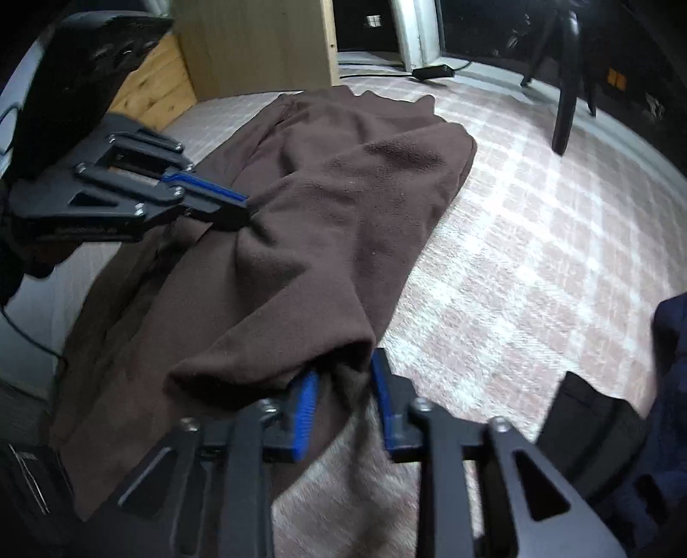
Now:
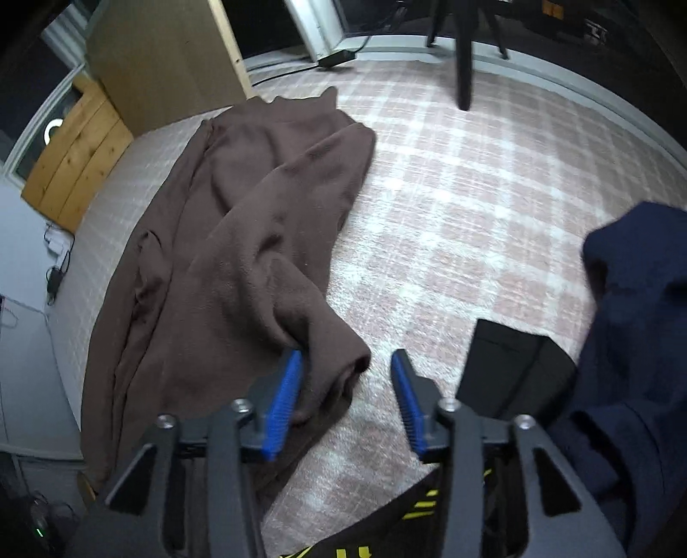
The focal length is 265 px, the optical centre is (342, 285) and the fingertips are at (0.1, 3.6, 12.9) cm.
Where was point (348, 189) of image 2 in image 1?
[442, 185]
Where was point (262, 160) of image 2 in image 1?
[346, 143]
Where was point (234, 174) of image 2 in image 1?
[310, 150]
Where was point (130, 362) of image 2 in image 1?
[129, 323]
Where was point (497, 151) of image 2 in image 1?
[588, 202]
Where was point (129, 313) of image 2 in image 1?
[145, 267]
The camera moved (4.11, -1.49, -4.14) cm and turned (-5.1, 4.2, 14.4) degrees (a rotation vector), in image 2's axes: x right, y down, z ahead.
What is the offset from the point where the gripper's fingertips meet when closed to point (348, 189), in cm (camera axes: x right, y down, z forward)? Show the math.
Same point in image 1: (442, 185)
Lens distortion: too large to triangulate
Depth ≈ 21.3 cm
Right of the camera ≈ 0.5 cm
Down from the camera ≈ -8.0 cm
Offset = (right, down, depth) - fingertips = (0.5, -8.0, 21.3) - (0.1, 3.6, 12.9) = (0.4, -11.6, 8.4) cm
Between the fingers? no
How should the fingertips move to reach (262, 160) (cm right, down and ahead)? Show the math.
Same point in image 1: (346, 143)
Lens distortion: large, but it has little effect on this depth
Without the rotation = (346, 143) rotated by (5.1, -4.2, -14.4) degrees = (286, 116)
Parallax in y = 116 - 160 = -44 px
Pixels from centre = 116 - 285 = -169 px
Depth = (focal length × move down - pixels from centre × move ahead) / parallax = (265 × (-1.49) - (-169) × (-4.14)) / (-44) = (-394.85 - 699.66) / (-44) = -1094.51 / (-44) = 24.9 cm
Right of the camera ≈ -8.5 cm
Down from the camera ≈ -13.2 cm
Offset = (right, down, depth) - fingertips = (-8.5, -13.2, 24.9) - (0.1, 3.6, 12.9) = (-8.6, -16.8, 12.0) cm
Between the fingers? no
